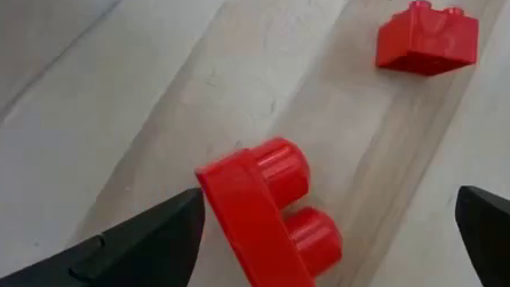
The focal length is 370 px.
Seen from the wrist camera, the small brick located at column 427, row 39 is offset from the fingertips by 1.5 inches right.
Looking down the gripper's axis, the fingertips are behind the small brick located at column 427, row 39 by 2.1 inches.
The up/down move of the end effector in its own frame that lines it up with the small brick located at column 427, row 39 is 1.7 inches up.
